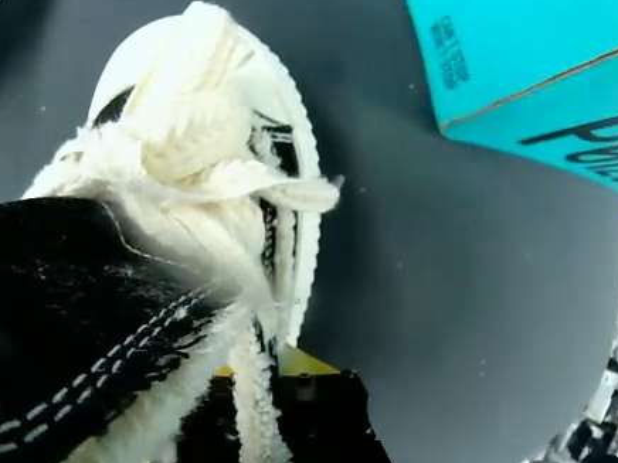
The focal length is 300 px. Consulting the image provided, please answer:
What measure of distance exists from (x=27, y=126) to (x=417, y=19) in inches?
10.33

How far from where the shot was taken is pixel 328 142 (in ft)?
0.503

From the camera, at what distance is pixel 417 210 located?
0.542 ft

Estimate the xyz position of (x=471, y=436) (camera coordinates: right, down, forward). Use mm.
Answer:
(149, 174, 187)

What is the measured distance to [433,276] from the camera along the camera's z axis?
0.168 m

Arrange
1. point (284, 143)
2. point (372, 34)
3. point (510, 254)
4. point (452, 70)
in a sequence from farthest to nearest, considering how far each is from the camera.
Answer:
1. point (510, 254)
2. point (372, 34)
3. point (452, 70)
4. point (284, 143)

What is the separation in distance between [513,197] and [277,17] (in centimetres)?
20.1

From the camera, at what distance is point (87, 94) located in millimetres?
123

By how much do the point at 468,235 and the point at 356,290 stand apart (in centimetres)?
8.4

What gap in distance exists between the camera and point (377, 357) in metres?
0.162

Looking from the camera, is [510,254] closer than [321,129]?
No

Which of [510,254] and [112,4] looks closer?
[112,4]

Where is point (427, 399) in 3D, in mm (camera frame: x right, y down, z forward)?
(85, 114, 172)

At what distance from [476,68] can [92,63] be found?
214 mm

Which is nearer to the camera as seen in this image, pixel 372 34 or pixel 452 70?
pixel 452 70

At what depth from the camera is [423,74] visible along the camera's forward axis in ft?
0.546

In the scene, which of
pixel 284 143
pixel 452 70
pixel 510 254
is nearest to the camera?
pixel 284 143

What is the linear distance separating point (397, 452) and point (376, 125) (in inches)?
8.74

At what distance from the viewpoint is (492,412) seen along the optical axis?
0.191m

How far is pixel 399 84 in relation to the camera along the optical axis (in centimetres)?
16.2

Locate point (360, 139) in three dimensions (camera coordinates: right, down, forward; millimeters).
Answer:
(29, -50, 157)

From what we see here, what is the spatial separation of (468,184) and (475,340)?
106mm

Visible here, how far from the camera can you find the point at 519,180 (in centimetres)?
18.6
